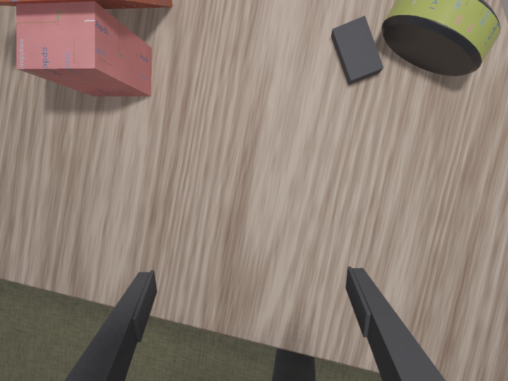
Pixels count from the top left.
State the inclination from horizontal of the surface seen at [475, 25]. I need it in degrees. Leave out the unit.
22
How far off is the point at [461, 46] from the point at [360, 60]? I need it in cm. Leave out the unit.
8.6
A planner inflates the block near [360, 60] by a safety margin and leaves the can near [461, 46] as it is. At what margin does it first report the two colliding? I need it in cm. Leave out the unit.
0.8
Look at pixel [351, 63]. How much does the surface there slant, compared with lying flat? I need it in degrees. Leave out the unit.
0
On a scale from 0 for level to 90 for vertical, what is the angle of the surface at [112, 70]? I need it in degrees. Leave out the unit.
90
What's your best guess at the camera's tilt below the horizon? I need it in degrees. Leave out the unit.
82
